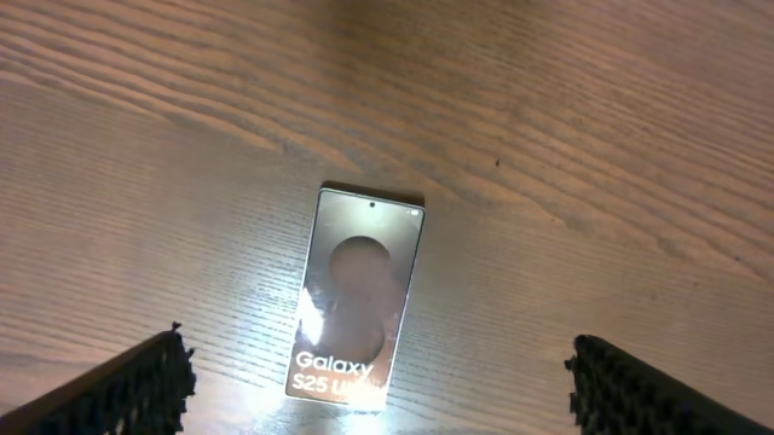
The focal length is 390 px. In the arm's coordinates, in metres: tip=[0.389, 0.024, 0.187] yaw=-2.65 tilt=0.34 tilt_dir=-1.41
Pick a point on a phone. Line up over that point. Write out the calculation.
Phone: at (358, 296)
Spot straight below the gripper: (358, 228)
Error right in the picture: about 0.000 m
Error up in the picture: about -0.051 m
Picture right, in the arm's axes = (cos(yaw), sin(yaw)) = (cos(-2.65), sin(-2.65)) = (-0.882, -0.472)
Picture up, in the arm's axes = (-sin(yaw), cos(yaw)) = (0.472, -0.882)
Move = error right * picture right + error up * picture up = 0.000 * (-0.882, -0.472) + (-0.051) * (0.472, -0.882) = (-0.024, 0.045) m
Target = tip + move = (0.389, 0.024) + (-0.024, 0.045) = (0.365, 0.069) m
Distance to move = sqrt((-0.024)^2 + 0.045^2) = 0.051 m
Lined up before the move (within 0.02 m)? 0.051 >= 0.02, so no
